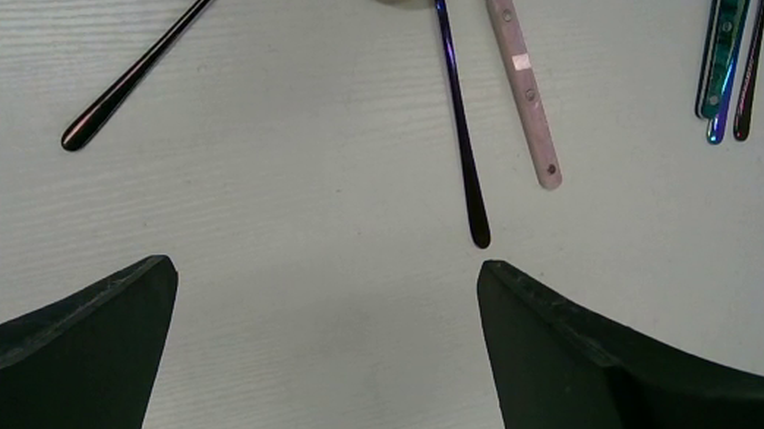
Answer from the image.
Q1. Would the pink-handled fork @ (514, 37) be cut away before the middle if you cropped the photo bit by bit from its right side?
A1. Yes.

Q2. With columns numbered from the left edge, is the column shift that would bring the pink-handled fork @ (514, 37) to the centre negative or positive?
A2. Negative.

